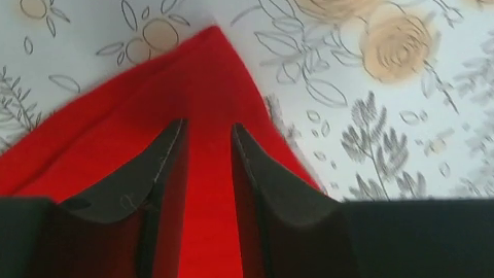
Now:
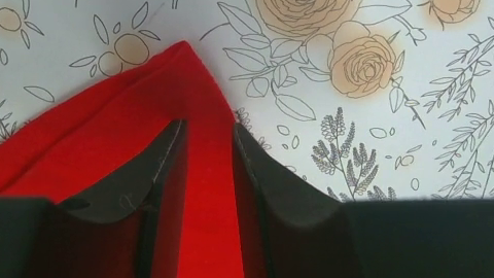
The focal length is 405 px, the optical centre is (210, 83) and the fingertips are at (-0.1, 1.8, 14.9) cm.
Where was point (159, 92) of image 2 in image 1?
[188, 79]
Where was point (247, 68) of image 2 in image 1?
[278, 53]
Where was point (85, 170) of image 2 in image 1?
[112, 161]
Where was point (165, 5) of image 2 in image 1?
out of view
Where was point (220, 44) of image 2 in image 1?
[251, 28]
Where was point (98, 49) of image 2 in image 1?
[126, 36]
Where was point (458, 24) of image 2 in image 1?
out of view
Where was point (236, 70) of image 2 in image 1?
[267, 55]
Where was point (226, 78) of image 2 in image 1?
[257, 64]
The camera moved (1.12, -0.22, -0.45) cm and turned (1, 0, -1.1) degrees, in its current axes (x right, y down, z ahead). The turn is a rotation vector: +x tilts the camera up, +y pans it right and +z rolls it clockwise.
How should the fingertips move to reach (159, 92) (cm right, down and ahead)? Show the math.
Same point in image 1: (188, 79)
Lens distortion: small
Corrected for the turn = (188, 79) rotated by (-1, 0, 1.1) degrees = (188, 86)
Parallax in x = 188 - 159 = 29 px
Pixels from centre = 188 - 210 = -22 px
Depth = (focal length * move right - pixels from centre * move ahead) / parallax = (405 * 1.12 - (-22) * (-0.45)) / 29 = (453.6 - 9.9) / 29 = 443.7 / 29 = 15.3 cm
Right of the camera = (x - centre x) * depth / focal length = (159 - 210) * 15.3 / 405 = -1.9 cm
Down from the camera = (y - centre y) * depth / focal length = (92 - 83) * 15.3 / 405 = 0.3 cm
Offset = (right, down, depth) - fingertips = (-1.9, 0.3, 15.3) - (-0.1, 1.8, 14.9) = (-1.8, -1.5, 0.4) cm
Between the fingers? maybe
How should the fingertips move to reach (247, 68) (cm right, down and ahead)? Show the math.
Same point in image 1: (278, 53)
Lens distortion: small
Corrected for the turn = (278, 53) rotated by (-1, 0, 1.1) degrees = (278, 61)
Parallax in x = 278 - 247 = 31 px
Pixels from centre = 278 - 210 = 68 px
Depth = (focal length * move right - pixels from centre * move ahead) / parallax = (405 * 1.12 - 68 * (-0.45)) / 31 = (453.6 - (-30.6)) / 31 = 484.2 / 31 = 15.6 cm
Right of the camera = (x - centre x) * depth / focal length = (247 - 210) * 15.6 / 405 = 1.4 cm
Down from the camera = (y - centre y) * depth / focal length = (68 - 83) * 15.6 / 405 = -0.6 cm
Offset = (right, down, depth) - fingertips = (1.4, -0.6, 15.6) - (-0.1, 1.8, 14.9) = (1.5, -2.4, 0.7) cm
Between the fingers? no
